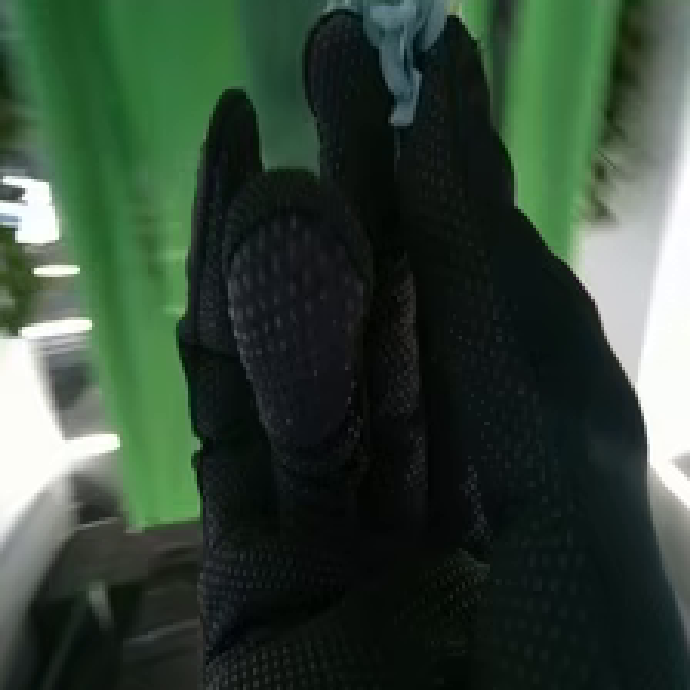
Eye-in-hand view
(1) What distance is the point at 164,426 from the camera at?
Solution: 45.9 inches
(2) does the point at 149,426 exceed 70 inches in distance from the camera
(yes/no)
Solution: no
(3) Can you estimate how far the point at 164,426 is from the point at 149,426?
Solution: 1.8 inches
